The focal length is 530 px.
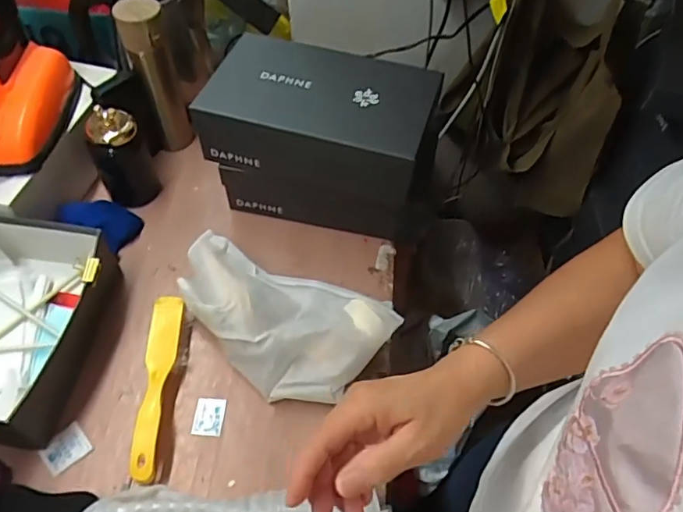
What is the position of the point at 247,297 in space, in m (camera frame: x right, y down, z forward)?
(-0.116, 0.051, 0.653)

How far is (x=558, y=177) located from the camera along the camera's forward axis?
3.039 ft

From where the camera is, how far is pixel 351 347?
2.108 ft

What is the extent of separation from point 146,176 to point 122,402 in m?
0.333

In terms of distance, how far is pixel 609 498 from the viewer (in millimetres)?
271

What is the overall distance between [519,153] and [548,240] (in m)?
0.213

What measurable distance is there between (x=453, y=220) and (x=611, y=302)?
768 mm

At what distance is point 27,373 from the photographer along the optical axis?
25.93 inches

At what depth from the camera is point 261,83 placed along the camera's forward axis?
28.76 inches

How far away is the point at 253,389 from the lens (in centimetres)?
66.9

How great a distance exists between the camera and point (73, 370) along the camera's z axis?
28.78 inches

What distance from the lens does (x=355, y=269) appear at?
2.632 ft

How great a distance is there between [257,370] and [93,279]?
22.8 cm

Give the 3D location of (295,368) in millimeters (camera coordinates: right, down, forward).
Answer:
(-55, 134, 640)

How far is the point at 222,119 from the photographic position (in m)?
0.673

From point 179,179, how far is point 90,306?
0.768 feet

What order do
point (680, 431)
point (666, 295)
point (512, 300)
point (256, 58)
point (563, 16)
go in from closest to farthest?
1. point (680, 431)
2. point (666, 295)
3. point (256, 58)
4. point (563, 16)
5. point (512, 300)

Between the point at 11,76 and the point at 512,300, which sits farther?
the point at 512,300

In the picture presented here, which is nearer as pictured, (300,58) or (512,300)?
(300,58)

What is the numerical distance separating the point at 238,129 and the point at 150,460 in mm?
407

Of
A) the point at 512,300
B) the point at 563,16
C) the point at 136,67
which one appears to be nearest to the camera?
the point at 136,67

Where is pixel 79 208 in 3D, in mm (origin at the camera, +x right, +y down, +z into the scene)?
(-380, -69, 774)

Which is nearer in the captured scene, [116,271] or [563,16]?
[116,271]
